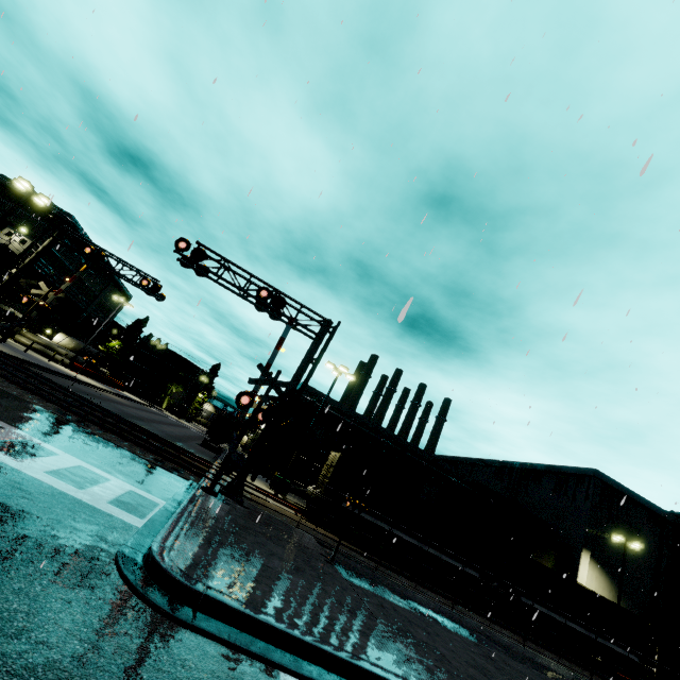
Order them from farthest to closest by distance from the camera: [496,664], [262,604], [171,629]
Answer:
[496,664]
[262,604]
[171,629]

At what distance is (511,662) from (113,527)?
12.8 metres

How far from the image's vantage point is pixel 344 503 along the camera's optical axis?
20.6 meters

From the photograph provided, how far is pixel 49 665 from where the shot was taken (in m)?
2.97

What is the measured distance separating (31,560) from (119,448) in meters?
10.3

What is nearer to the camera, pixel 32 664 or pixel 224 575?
pixel 32 664

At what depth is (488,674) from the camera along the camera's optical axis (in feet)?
27.5

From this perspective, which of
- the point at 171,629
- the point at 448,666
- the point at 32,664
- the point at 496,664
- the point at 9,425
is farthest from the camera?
the point at 496,664

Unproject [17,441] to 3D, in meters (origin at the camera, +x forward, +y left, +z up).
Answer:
(8.07, 7.65, -2.41)

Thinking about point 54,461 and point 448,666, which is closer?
point 448,666

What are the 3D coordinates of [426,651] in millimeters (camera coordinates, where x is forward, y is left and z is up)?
(7590, -1933, -6961)

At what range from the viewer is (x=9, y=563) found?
12.9 ft

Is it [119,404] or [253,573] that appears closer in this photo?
[253,573]

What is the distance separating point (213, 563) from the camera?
6227 mm

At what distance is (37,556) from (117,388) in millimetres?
59429

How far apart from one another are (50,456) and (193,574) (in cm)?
557

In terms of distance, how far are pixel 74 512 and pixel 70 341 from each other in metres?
53.1

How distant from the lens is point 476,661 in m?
8.93

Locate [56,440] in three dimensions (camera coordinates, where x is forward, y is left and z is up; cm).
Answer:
(987, 822, -291)

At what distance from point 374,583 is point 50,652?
41.3 feet

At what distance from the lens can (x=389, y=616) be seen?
877 cm

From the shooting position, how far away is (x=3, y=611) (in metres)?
3.27

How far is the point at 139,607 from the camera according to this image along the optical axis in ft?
14.4
